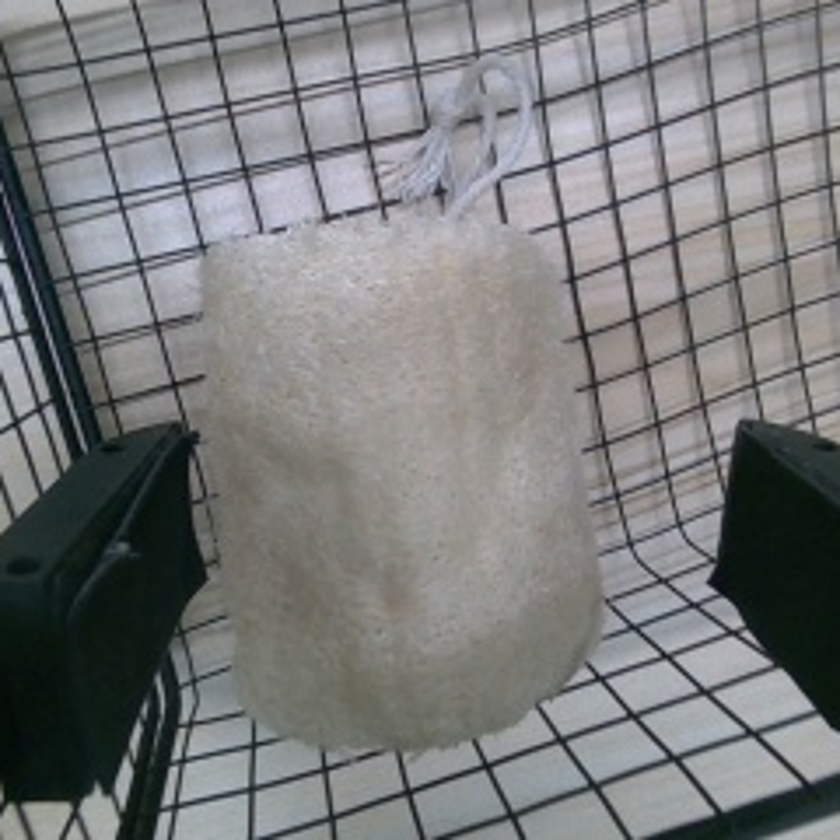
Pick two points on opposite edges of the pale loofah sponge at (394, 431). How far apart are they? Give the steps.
Real span ≈ 7.7 cm
Edges: (362, 219), (442, 748)
Span in the image = √((442 − 362)² + (748 − 219)²) = 535 px
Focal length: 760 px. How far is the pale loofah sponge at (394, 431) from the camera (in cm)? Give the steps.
Depth = focal length × real span ÷ span in the image = 760 × 7.7 ÷ 535 = 10.9 cm
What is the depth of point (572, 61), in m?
0.165
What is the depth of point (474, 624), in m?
0.107
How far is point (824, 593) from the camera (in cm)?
7.8
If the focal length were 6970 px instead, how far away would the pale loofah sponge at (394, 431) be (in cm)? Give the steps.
Depth = focal length × real span ÷ span in the image = 6970 × 7.7 ÷ 535 = 100.3 cm
